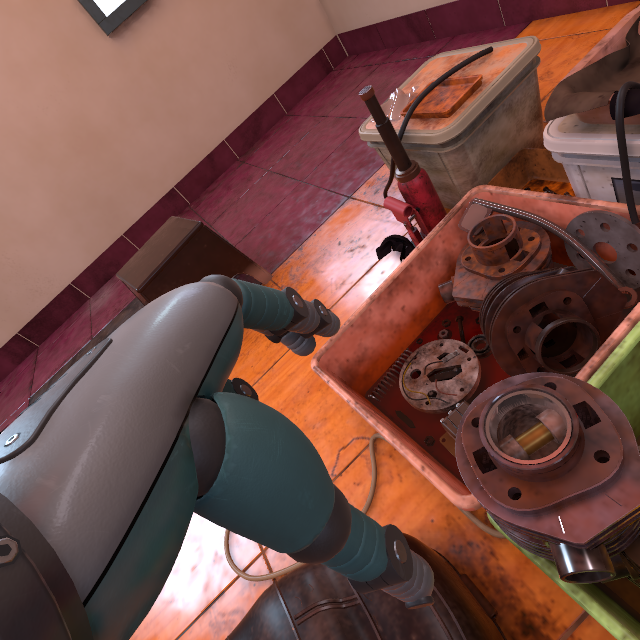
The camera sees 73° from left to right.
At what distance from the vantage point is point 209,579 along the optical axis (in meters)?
0.64

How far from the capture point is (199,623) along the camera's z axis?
606 mm

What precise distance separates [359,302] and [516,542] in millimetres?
546

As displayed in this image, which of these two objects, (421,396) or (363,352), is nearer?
(421,396)

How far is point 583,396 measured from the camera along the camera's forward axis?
308 millimetres

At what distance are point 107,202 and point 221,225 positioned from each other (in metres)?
0.59

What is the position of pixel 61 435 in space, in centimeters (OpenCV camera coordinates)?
(-4.6, 2.1, 7.7)

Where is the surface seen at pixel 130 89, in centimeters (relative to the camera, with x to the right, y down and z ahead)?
(-72.7, -88.4, 165.2)

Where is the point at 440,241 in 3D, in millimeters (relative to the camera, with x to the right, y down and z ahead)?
(186, -121, 663)

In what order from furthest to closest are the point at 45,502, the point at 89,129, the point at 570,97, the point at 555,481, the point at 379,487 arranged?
the point at 89,129 > the point at 379,487 > the point at 570,97 > the point at 555,481 > the point at 45,502

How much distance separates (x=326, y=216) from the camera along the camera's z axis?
113.6 centimetres

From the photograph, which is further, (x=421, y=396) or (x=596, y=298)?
(x=421, y=396)

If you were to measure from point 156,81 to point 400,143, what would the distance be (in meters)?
1.40

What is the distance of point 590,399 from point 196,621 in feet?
1.98

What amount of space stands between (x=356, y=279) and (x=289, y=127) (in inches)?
46.12

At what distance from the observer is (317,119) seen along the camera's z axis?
5.447ft

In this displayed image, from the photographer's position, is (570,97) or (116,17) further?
(116,17)

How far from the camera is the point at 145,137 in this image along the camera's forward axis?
1738 mm

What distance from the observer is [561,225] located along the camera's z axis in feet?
1.90

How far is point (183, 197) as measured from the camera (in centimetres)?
189.3

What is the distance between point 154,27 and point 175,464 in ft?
6.51

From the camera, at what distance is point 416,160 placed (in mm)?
794

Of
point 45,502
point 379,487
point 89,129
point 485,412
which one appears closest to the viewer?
point 45,502
